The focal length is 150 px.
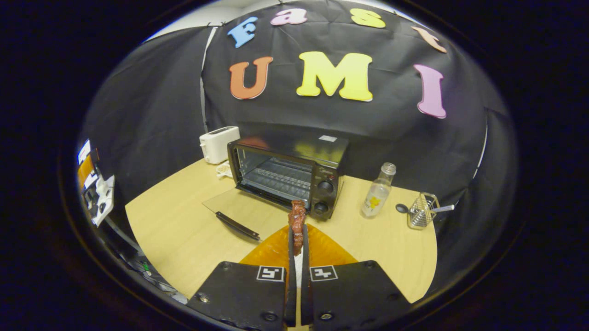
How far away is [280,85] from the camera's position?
631mm

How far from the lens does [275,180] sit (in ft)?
1.752

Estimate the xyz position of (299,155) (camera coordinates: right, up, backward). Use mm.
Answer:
(11, 35, -356)

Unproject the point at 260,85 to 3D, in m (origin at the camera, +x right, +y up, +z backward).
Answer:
(-0.185, 0.502, -0.661)

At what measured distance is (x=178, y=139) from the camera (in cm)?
79.8

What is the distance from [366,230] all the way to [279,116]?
68.3 centimetres

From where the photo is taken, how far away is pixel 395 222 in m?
0.376

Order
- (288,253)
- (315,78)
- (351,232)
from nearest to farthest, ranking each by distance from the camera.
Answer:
(288,253) → (351,232) → (315,78)

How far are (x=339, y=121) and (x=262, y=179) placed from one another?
44.1 centimetres

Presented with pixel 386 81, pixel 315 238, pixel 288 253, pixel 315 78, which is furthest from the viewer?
pixel 315 78

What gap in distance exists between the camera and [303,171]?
1.929 ft

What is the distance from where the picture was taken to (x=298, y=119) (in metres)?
0.689

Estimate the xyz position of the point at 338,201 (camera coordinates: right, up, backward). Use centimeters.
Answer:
(15.1, -13.2, -49.0)

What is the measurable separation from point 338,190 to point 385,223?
0.221m

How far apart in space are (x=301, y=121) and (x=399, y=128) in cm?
47.1

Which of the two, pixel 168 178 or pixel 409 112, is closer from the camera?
pixel 409 112

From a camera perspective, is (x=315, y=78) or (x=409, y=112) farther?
(x=315, y=78)

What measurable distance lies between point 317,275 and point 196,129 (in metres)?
1.212

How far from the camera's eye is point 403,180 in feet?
1.977

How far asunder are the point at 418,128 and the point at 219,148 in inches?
38.88

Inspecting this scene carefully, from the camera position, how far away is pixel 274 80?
629mm

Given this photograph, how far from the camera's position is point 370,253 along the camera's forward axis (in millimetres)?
288
